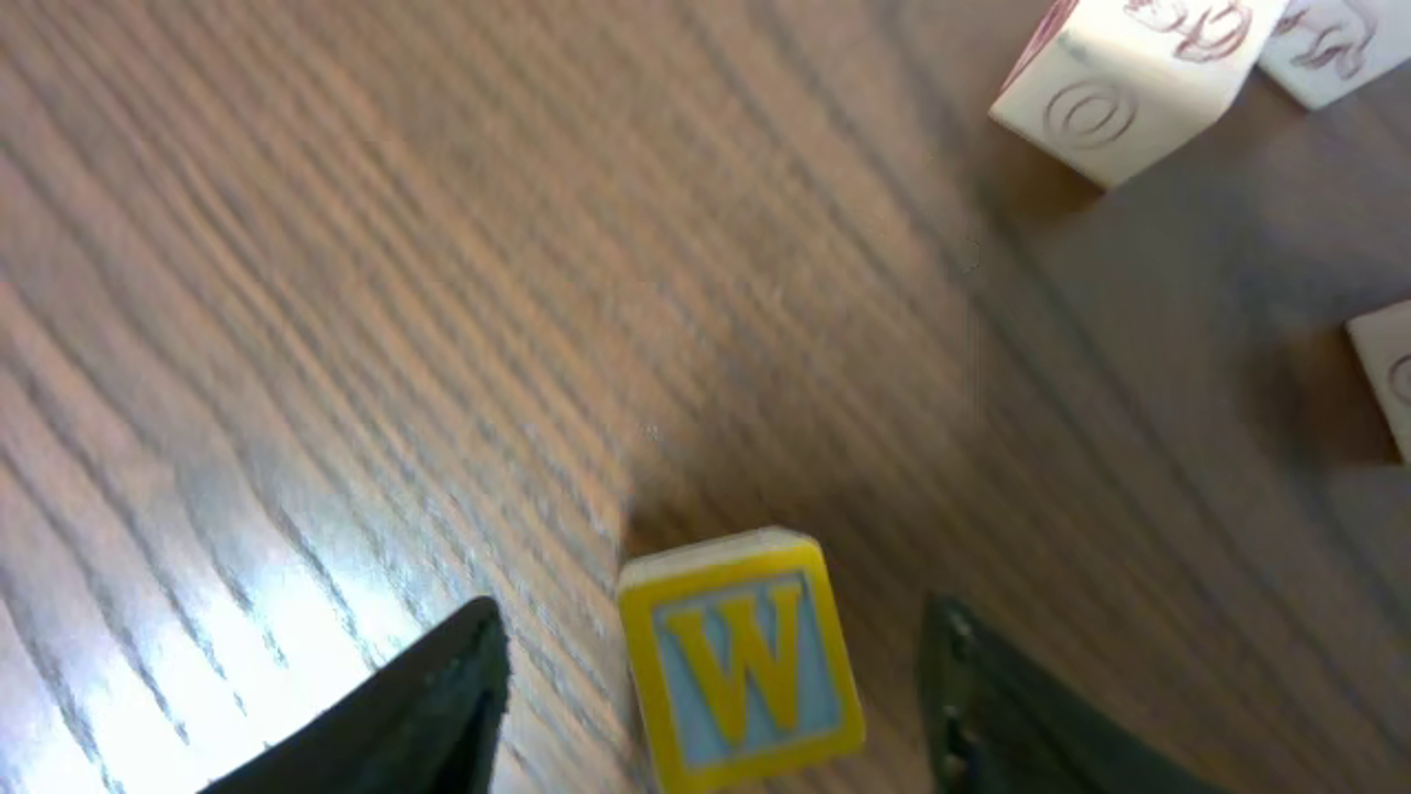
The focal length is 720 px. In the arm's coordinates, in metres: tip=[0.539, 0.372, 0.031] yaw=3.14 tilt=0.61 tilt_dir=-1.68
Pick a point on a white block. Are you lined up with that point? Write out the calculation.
White block: pixel (1339, 43)
Going straight down, the gripper lands at: (694, 649)
Offset right in the picture ≈ 0.124 m
Offset up in the picture ≈ 0.108 m
Picture right, in the arm's axes = (cos(yaw), sin(yaw)) = (cos(3.14), sin(3.14)) = (-1.000, 0.002)
Picture up, in the arm's axes = (-sin(yaw), cos(yaw)) = (-0.002, -1.000)
Move = offset right × picture right + offset up × picture up = 0.124 × (-1.000, 0.002) + 0.108 × (-0.002, -1.000) = (-0.124, -0.108) m
Target = tip + move = (0.539, 0.372) + (-0.124, -0.108) = (0.415, 0.264) m
Length of the move = √((-0.124)² + (-0.108)²) = 0.164 m
Lined up (within 0.02 m)? 0.164 ≥ 0.02, so no
